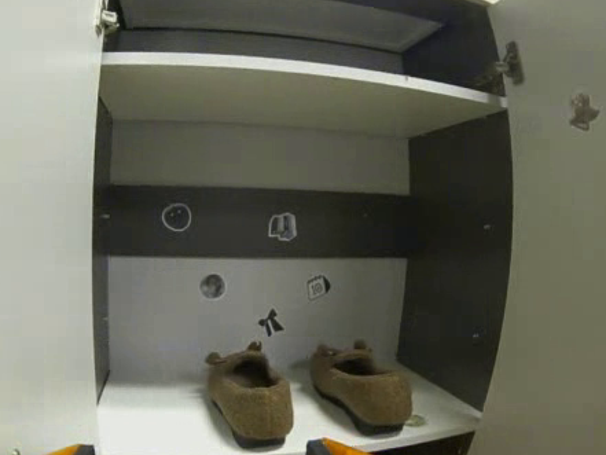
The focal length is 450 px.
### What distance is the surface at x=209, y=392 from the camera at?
0.540 m

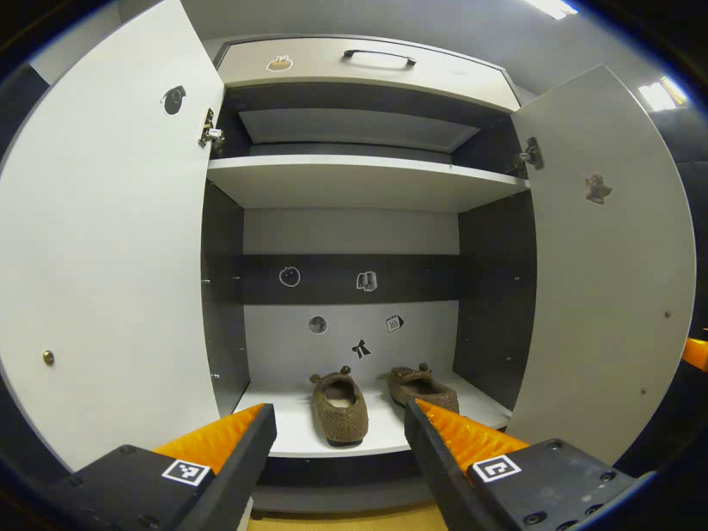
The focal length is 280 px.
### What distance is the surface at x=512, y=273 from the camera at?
0.433 m

